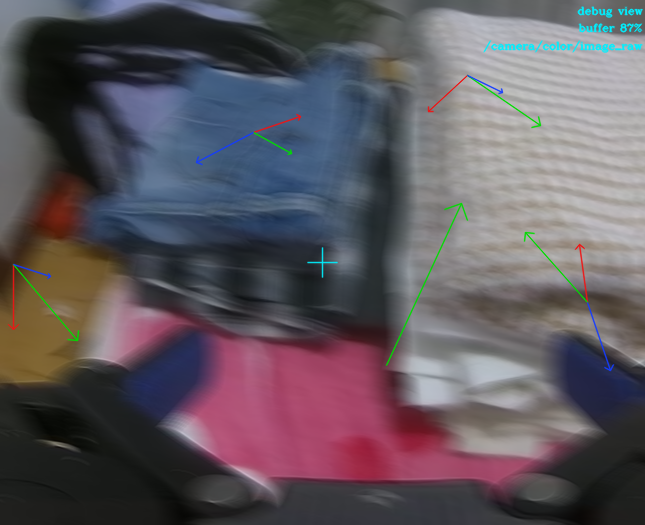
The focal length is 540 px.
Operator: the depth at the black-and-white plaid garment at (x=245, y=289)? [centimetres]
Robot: 40.3 centimetres
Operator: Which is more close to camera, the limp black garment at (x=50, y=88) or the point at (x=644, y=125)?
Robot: The point at (x=644, y=125)
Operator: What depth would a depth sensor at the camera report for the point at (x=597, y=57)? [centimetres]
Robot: 31.3 centimetres
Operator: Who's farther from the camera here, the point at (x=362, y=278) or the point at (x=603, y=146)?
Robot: The point at (x=362, y=278)
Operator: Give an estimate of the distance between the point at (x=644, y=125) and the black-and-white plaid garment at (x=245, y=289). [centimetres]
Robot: 29.9 centimetres
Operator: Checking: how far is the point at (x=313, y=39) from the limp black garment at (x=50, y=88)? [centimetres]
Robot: 59.6 centimetres
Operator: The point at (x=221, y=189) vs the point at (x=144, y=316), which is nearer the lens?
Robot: The point at (x=221, y=189)
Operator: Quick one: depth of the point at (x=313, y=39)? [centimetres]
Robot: 110.7 centimetres
